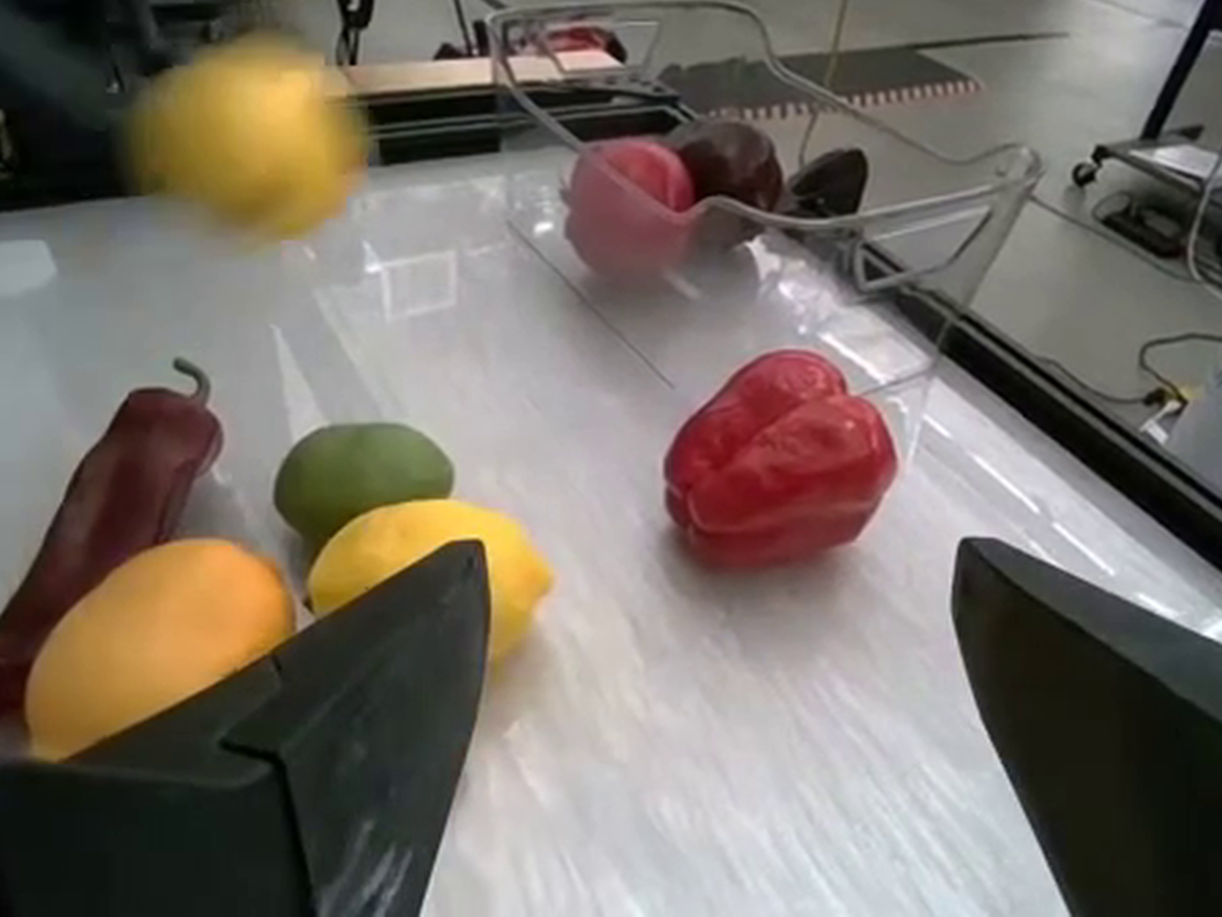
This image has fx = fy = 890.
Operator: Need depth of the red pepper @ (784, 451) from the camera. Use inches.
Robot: Approx. 11.7 in
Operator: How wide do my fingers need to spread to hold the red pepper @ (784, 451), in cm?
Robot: Approx. 7.6 cm
